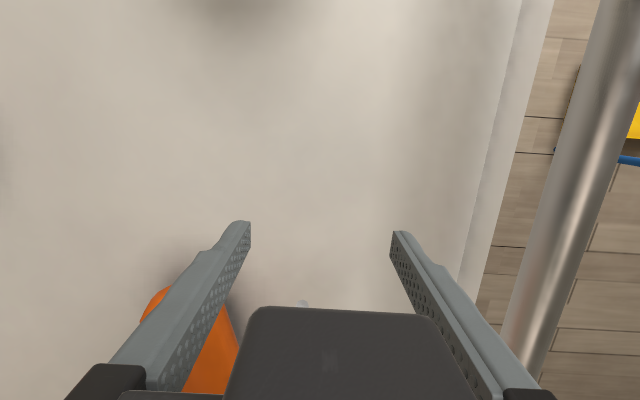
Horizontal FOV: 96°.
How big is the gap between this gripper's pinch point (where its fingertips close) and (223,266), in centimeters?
6.4

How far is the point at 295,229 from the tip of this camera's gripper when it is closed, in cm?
8.5

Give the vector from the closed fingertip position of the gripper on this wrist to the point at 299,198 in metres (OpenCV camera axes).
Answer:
(-0.018, -0.024, 0.074)

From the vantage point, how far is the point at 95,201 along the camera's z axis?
242 millimetres

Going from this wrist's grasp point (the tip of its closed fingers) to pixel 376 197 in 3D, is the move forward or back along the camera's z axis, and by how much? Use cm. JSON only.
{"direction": "forward", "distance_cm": 7.4}

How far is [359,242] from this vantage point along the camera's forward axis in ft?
0.831

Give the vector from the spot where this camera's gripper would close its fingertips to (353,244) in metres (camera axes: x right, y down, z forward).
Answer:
(0.029, 0.017, 0.087)

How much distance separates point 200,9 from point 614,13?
23.3 cm

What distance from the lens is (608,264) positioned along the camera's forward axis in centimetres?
122.8

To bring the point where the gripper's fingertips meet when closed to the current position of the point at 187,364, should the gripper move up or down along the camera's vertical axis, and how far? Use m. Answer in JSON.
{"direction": "down", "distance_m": 0.027}

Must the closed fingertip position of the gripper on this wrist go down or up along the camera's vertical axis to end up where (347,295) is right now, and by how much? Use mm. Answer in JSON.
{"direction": "down", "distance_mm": 67}

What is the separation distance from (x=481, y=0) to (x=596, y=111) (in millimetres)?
116

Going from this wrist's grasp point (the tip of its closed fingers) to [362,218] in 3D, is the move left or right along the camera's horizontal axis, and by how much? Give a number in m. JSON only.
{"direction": "right", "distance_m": 0.036}

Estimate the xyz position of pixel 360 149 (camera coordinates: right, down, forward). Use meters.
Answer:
(0.032, -0.040, 0.230)

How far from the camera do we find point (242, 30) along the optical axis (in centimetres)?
20.5

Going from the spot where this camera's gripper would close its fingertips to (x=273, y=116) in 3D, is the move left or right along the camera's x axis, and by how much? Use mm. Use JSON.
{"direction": "left", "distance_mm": 37}

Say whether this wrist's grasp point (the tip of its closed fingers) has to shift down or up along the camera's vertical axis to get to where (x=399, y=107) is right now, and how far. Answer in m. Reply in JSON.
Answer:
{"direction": "up", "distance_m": 0.093}

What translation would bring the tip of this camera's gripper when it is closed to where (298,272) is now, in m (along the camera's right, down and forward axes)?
(-0.020, 0.043, 0.095)

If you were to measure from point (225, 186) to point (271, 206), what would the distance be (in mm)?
41

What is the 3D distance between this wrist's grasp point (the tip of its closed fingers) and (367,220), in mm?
90
